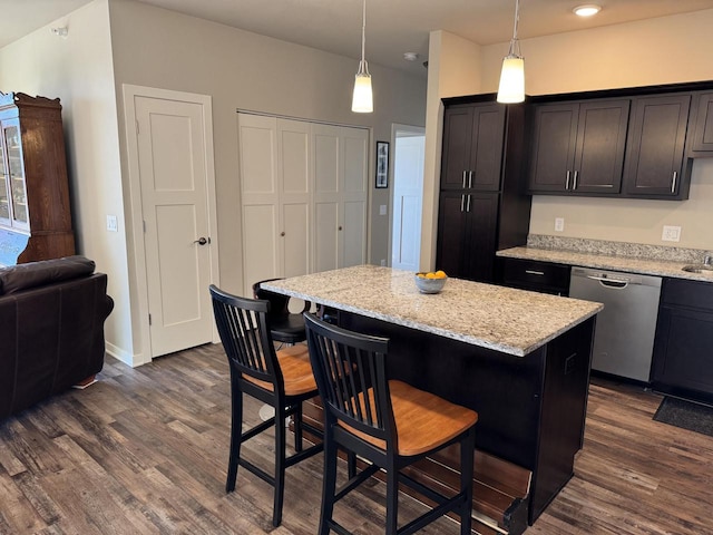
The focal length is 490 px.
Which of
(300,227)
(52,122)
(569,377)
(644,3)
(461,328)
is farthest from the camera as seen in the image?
(300,227)

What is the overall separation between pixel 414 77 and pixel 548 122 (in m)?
2.32

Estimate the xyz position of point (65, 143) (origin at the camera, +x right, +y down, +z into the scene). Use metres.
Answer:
(-2.45, -1.05, 4.09)

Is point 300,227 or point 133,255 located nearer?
point 133,255

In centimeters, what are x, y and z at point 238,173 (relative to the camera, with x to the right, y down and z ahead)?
(-104, -83, 429)

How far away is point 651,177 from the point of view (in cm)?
351

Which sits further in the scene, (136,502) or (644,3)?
(644,3)

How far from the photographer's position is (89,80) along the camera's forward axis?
3.71 meters

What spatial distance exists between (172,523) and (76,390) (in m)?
1.73

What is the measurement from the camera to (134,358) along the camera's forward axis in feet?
12.4

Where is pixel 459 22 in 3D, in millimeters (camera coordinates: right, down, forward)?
(810, -1923, 3816)

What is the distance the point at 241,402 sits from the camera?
222 centimetres

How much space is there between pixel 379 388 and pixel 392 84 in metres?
4.68

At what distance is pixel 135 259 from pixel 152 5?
6.14 ft

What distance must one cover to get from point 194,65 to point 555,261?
3.21 meters

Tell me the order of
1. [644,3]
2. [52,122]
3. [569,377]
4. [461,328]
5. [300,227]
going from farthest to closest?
[300,227] → [52,122] → [644,3] → [569,377] → [461,328]

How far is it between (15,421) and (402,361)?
2.39 metres

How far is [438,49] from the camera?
405 centimetres

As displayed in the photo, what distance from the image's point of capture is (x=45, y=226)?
13.1 ft

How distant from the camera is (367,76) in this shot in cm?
252

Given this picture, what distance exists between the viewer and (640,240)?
3812 millimetres

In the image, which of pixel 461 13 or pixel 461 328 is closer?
pixel 461 328

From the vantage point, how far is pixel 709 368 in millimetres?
3162
